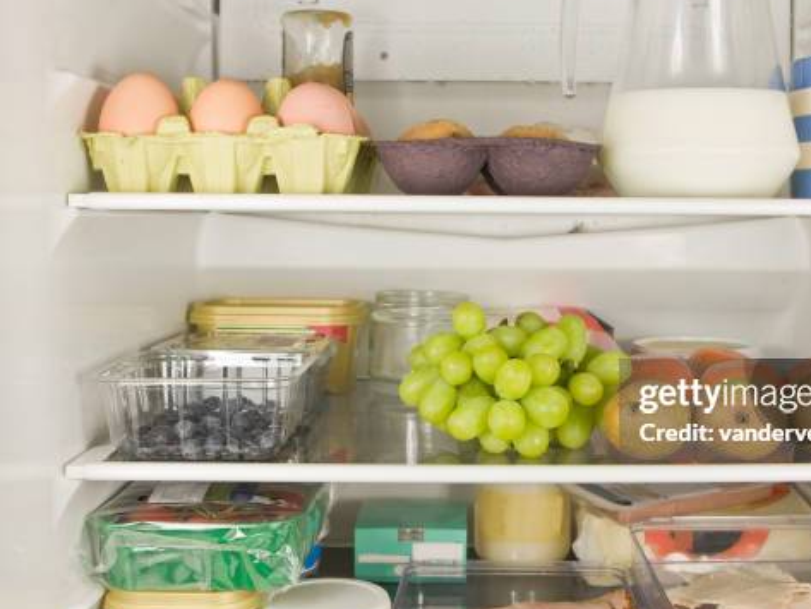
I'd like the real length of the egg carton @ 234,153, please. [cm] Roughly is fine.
15
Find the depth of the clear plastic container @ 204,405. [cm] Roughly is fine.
100
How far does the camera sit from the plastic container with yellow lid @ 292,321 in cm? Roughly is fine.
116
